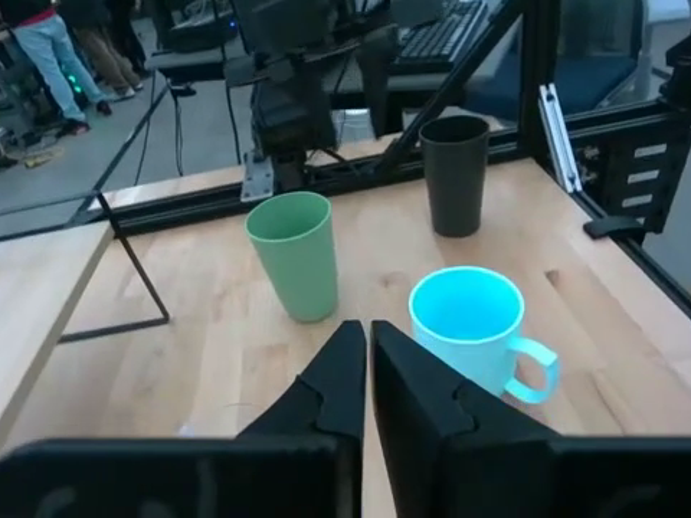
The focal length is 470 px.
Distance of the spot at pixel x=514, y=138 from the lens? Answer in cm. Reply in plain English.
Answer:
The camera sees the spot at pixel x=514, y=138 at a depth of 74.6 centimetres.
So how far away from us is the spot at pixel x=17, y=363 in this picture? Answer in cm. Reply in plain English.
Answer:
From the viewpoint of this photo, the spot at pixel x=17, y=363 is 30.9 centimetres away.
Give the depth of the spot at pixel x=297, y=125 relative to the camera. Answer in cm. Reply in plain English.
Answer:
The spot at pixel x=297, y=125 has a depth from the camera of 64.3 centimetres.
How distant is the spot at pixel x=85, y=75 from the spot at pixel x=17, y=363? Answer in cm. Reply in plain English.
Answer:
The real-world distance between the spot at pixel x=17, y=363 and the spot at pixel x=85, y=75 is approximately 446.5 centimetres.
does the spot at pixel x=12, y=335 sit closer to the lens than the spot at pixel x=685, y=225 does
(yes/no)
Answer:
Yes
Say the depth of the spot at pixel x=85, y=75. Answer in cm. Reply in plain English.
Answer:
The spot at pixel x=85, y=75 is at a depth of 392.2 centimetres.
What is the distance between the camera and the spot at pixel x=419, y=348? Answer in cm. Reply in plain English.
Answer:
As far as I can tell, the spot at pixel x=419, y=348 is 8.8 centimetres from the camera.
